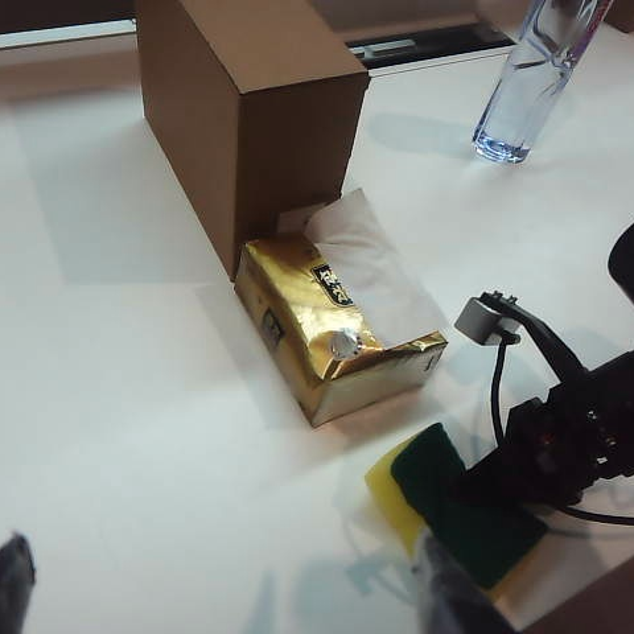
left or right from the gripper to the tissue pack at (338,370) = Right.
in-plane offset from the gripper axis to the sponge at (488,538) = 5 in to the right and 9 in down.
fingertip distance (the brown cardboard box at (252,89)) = 12 in.
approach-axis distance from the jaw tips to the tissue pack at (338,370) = 10 in.
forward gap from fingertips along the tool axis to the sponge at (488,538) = 8 in.
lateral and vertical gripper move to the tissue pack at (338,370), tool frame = 2 in to the right and 5 in down.
